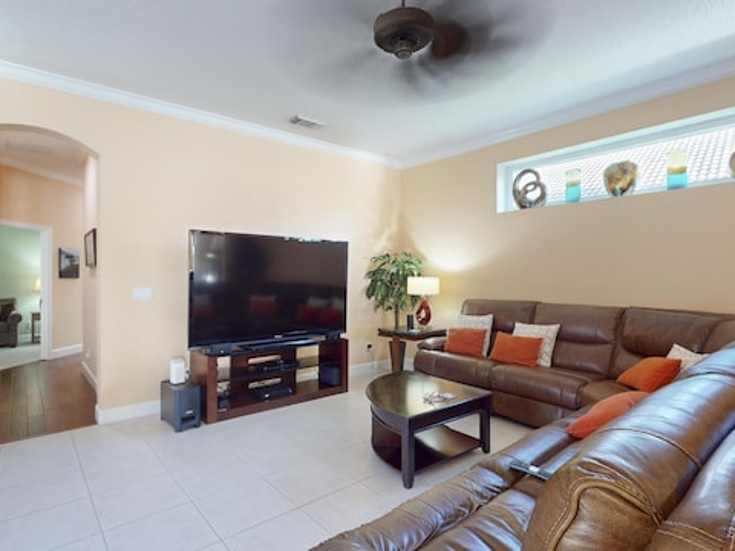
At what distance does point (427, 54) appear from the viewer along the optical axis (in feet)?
8.74

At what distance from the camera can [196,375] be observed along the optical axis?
3656 mm

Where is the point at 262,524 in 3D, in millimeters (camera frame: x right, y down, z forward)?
(-557, 1308, 2123)

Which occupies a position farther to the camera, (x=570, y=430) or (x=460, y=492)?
(x=570, y=430)

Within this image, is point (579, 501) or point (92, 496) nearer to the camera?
point (579, 501)

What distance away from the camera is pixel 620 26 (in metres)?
2.67

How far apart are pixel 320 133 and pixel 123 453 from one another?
357 cm

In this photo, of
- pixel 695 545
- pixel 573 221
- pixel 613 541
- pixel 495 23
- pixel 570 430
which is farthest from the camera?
pixel 573 221

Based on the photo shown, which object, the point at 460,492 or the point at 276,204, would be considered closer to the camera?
the point at 460,492

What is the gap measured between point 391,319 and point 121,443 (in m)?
3.52

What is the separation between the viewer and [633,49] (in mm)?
2953

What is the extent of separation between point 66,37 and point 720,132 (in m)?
4.95

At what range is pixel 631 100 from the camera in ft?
12.2

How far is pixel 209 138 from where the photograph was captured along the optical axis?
4.00 metres

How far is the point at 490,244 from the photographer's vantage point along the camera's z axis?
4765 mm

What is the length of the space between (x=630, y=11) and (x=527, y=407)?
2824 mm

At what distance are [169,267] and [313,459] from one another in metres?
2.24

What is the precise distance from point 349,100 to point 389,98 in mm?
359

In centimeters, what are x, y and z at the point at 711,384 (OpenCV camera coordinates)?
(93, 30, 115)

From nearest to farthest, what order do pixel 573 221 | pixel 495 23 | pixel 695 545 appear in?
pixel 695 545 < pixel 495 23 < pixel 573 221

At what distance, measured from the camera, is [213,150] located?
4.04 metres

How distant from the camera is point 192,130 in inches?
153

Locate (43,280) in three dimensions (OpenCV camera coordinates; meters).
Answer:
(-4.86, 0.08, 5.89)
